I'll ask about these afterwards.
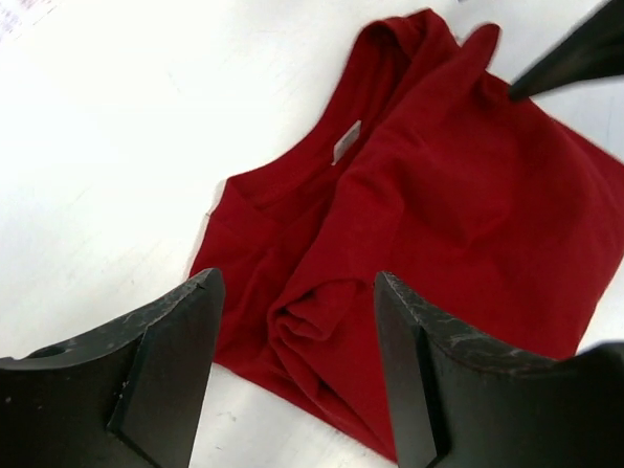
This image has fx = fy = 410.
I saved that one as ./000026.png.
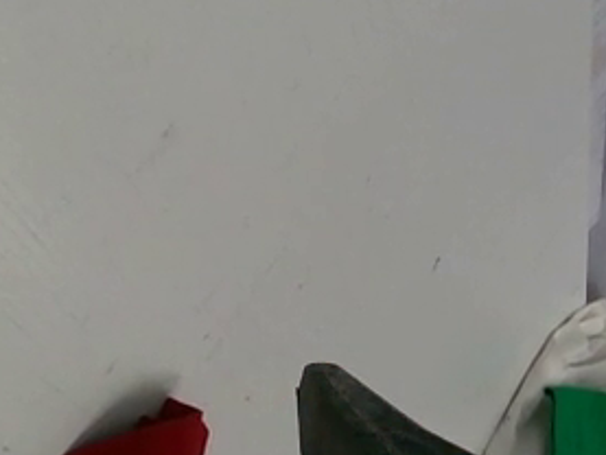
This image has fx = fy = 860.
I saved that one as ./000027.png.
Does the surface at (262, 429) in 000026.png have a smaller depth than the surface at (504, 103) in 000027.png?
Yes.
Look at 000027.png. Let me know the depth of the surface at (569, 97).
59.5 cm.
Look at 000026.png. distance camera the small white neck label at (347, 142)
26.6 cm.
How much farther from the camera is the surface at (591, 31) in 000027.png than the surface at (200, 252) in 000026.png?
32.2 cm.
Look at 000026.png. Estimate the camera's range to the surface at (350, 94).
28.5 cm.
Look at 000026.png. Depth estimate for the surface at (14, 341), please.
23.1 cm.
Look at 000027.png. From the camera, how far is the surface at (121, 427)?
35.9 cm.
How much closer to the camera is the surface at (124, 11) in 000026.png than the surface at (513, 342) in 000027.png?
45.3 cm.
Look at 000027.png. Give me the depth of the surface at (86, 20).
25.8 cm.
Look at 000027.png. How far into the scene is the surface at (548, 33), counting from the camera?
52.4 cm.
